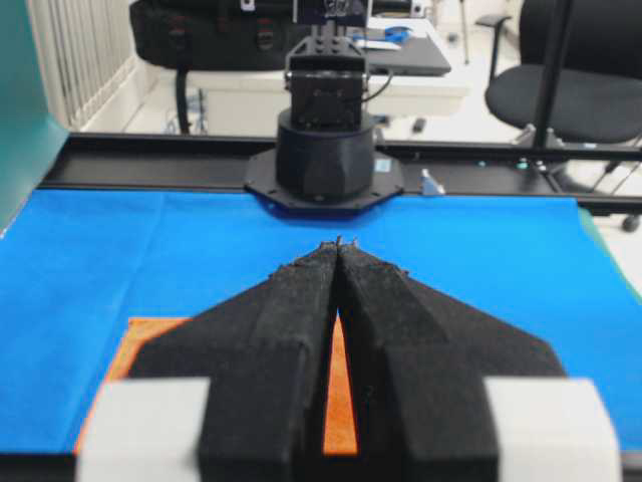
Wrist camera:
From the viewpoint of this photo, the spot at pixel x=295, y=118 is 76.9 cm away.
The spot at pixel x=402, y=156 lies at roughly 93.4 cm from the camera.
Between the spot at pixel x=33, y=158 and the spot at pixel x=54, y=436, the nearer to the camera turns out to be the spot at pixel x=54, y=436.
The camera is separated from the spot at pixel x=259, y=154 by 90.5 cm.
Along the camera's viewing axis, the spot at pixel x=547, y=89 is 94.7 cm out.
